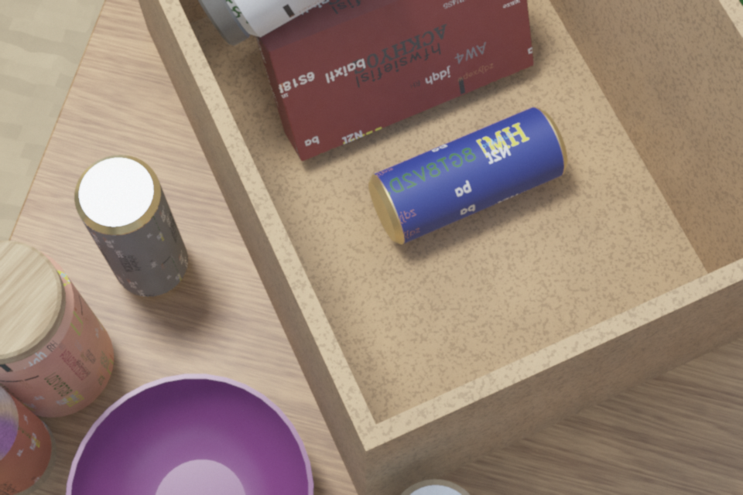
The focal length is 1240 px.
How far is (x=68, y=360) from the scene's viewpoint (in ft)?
2.484

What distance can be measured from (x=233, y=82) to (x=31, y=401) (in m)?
0.284

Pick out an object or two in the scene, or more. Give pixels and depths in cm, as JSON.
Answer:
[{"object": "box", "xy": [386, 63], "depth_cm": 86.3}]

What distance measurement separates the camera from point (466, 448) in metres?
0.766

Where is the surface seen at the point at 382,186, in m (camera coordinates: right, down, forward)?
(0.008, -0.041, 0.845)

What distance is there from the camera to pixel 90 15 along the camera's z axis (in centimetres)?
177.9

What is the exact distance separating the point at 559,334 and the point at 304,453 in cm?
20.4

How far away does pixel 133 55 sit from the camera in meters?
0.940

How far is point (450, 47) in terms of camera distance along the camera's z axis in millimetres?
876

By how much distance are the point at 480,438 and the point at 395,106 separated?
263 mm

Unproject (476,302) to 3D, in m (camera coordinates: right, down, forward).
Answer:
(0.074, 0.038, 0.872)

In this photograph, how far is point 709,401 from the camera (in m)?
0.852

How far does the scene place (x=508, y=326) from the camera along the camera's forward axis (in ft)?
2.841

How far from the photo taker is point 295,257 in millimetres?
652

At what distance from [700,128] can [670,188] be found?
91 mm

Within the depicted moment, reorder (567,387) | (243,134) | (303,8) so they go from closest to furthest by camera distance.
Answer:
(567,387)
(303,8)
(243,134)

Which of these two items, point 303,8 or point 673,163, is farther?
point 673,163

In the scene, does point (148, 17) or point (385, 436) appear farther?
point (148, 17)
